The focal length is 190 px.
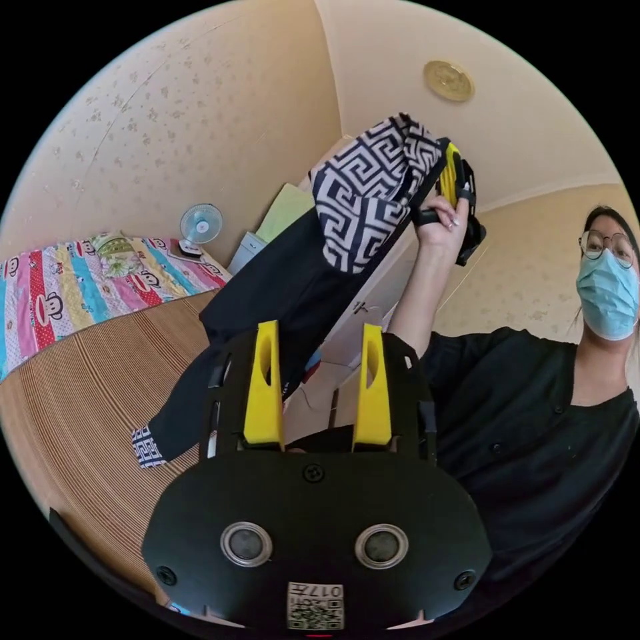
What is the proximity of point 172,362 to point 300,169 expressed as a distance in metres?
3.040

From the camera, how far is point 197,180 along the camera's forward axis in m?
1.131

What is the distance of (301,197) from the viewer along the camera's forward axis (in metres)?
2.351

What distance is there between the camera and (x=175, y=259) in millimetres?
1218

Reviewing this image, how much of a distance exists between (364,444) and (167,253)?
1.849 meters

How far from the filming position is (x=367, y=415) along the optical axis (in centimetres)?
6.9

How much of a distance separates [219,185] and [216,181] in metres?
0.061

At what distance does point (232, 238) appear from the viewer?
2.256 metres

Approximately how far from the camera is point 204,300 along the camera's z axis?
1.134m

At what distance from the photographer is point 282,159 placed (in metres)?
1.801

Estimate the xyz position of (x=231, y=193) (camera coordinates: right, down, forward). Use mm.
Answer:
(-1002, -1478, 1630)

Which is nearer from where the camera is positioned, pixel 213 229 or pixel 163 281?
pixel 163 281

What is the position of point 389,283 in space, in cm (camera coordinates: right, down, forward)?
(103.4, -66.3, 272.0)

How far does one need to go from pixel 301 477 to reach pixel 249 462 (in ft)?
0.056

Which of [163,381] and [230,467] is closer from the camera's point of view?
[230,467]

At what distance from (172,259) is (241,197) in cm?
121.5

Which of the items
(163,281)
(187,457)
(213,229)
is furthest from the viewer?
(213,229)

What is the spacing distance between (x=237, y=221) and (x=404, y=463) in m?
2.734

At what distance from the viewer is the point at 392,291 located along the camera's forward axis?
8.972 feet

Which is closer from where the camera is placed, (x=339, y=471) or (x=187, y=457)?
(x=339, y=471)

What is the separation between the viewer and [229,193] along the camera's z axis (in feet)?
5.269

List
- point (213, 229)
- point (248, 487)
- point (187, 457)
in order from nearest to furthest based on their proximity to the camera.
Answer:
point (248, 487)
point (187, 457)
point (213, 229)

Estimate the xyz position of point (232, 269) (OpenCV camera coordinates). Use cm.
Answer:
(-134.2, -86.0, 255.6)
